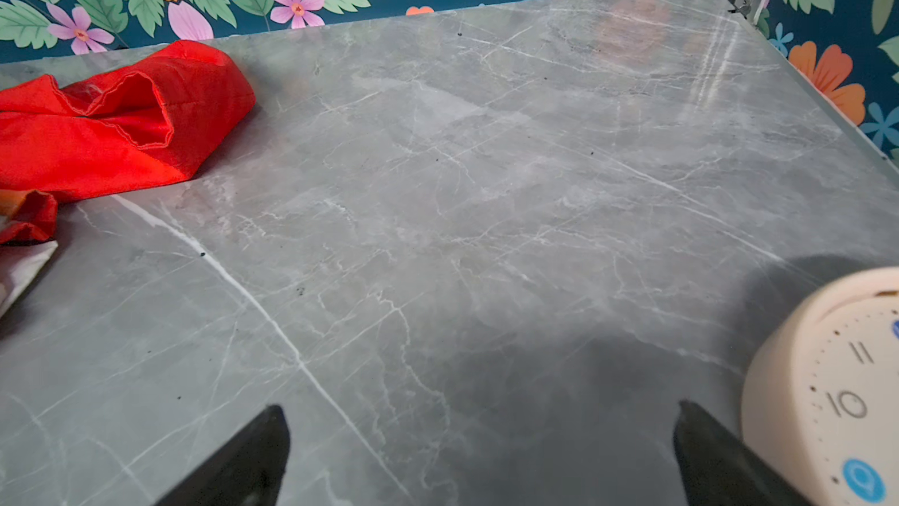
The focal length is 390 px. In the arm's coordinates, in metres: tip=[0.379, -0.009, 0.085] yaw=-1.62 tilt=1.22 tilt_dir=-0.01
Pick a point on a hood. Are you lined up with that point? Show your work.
Hood: pixel (80, 128)
Going straight down, the gripper lands at: (482, 489)
Gap right in the picture ≈ -0.249 m
Gap up in the picture ≈ 0.172 m
Picture right, in the arm's axes = (cos(yaw), sin(yaw)) = (cos(-1.62), sin(-1.62)) = (-0.049, -0.999)
Picture up, in the arm's axes = (-sin(yaw), cos(yaw)) = (0.999, -0.049)
Move = gap right * picture right + gap up * picture up = -0.249 * (-0.049, -0.999) + 0.172 * (0.999, -0.049) = (0.184, 0.240) m
New position = tip + move = (0.379, -0.009) + (0.184, 0.240) = (0.563, 0.231) m
Distance to move = sqrt(0.184^2 + 0.240^2) = 0.302 m
Lined up (within 0.02 m)? 0.302 >= 0.02, so no
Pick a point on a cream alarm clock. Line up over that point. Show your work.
Cream alarm clock: pixel (885, 396)
Going straight down, the gripper lands at: (482, 489)
Gap right in the picture ≈ 0.137 m
Gap up in the picture ≈ 0.019 m
Picture right, in the arm's axes = (cos(yaw), sin(yaw)) = (cos(-1.62), sin(-1.62)) = (-0.049, -0.999)
Picture up, in the arm's axes = (-sin(yaw), cos(yaw)) = (0.999, -0.049)
Move = gap right * picture right + gap up * picture up = 0.137 * (-0.049, -0.999) + 0.019 * (0.999, -0.049) = (0.012, -0.138) m
New position = tip + move = (0.379, -0.009) + (0.012, -0.138) = (0.391, -0.147) m
Distance to move = sqrt(0.012^2 + (-0.138)^2) = 0.139 m
Lined up before the move (within 0.02 m)? 0.139 >= 0.02, so no
